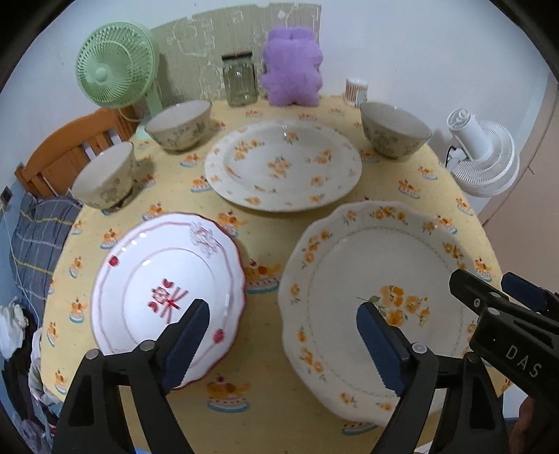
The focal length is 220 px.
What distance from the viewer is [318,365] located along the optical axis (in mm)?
137

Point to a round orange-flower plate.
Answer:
(283, 164)

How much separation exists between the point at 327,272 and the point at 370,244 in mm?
54

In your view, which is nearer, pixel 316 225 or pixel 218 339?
pixel 218 339

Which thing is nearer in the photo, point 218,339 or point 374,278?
point 218,339

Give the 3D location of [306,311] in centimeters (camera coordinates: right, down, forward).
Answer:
(2.0, 5.3, 16.3)

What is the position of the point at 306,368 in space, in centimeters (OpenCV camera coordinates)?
(1.7, 8.4, 12.8)

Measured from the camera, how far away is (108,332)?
0.145 m

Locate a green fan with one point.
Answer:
(112, 66)

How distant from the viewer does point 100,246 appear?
9.01 inches

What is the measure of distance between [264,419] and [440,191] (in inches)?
14.97

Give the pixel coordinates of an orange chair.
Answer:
(70,147)

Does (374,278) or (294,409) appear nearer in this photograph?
(294,409)

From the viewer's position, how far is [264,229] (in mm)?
234

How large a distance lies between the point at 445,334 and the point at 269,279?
19.0 centimetres

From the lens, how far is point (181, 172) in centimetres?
29.9

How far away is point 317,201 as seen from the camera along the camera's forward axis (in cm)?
21.3

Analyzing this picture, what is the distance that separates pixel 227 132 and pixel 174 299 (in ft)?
1.031

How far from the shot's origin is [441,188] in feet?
0.901

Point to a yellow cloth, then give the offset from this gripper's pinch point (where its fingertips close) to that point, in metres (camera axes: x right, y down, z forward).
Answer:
(266, 412), offset (-0.013, 0.103, 0.005)

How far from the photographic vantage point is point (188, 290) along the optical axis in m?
0.191

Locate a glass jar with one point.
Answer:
[239, 84]

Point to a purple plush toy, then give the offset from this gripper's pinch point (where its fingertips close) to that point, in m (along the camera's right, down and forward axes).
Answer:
(293, 66), offset (0.026, -0.412, 0.212)
